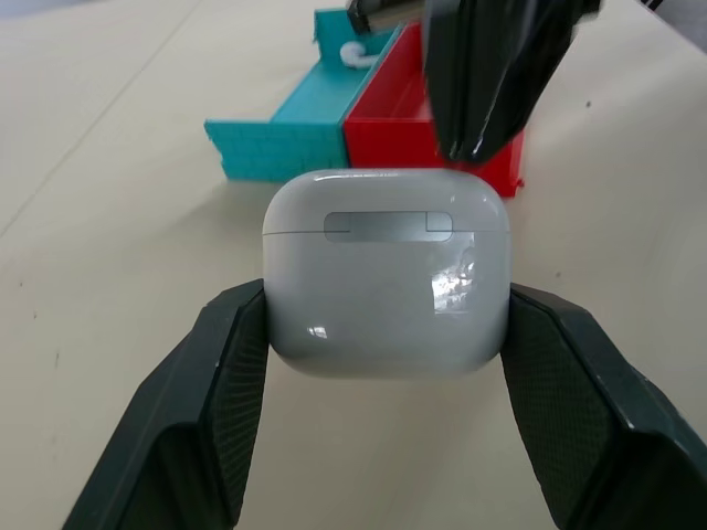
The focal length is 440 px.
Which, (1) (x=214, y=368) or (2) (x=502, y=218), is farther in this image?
(2) (x=502, y=218)

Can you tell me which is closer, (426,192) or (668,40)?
(426,192)

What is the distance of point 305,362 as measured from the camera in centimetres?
9.0

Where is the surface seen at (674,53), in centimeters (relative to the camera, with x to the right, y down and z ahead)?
(22.2, -14.9, 29.7)

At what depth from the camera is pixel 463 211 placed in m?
0.09

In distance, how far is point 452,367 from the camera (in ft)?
0.28

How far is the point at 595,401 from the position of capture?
0.06 m

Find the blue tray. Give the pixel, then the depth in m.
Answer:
(289, 137), 0.243 m

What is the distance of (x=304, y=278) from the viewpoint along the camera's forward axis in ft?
0.29

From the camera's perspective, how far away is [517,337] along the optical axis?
3.50 inches

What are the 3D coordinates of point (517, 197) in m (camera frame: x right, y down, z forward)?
(0.083, -0.036, 0.220)

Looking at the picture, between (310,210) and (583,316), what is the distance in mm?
54

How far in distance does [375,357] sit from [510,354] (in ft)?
0.10

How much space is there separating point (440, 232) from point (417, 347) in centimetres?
2.3

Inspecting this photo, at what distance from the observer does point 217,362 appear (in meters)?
0.07

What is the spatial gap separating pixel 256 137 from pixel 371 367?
201 millimetres

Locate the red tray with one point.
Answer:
(387, 126)

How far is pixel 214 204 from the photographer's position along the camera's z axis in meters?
0.27

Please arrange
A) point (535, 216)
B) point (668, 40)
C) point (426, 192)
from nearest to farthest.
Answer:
1. point (426, 192)
2. point (535, 216)
3. point (668, 40)
